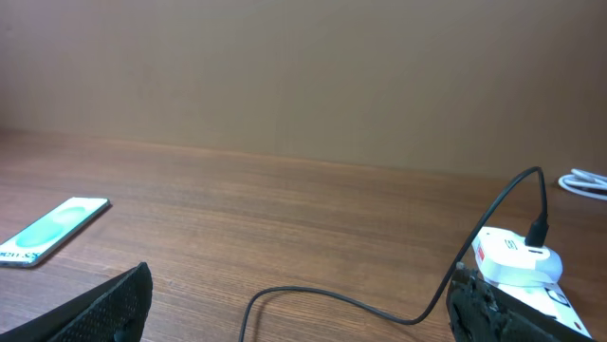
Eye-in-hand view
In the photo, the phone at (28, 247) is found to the left of the gripper.
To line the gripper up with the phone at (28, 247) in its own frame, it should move 34 cm left and 17 cm down.
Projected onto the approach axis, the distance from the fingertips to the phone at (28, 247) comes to 23 cm.
